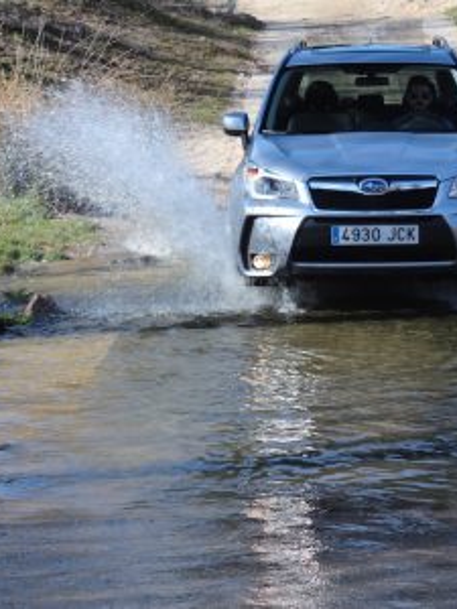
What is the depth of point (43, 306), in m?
12.297
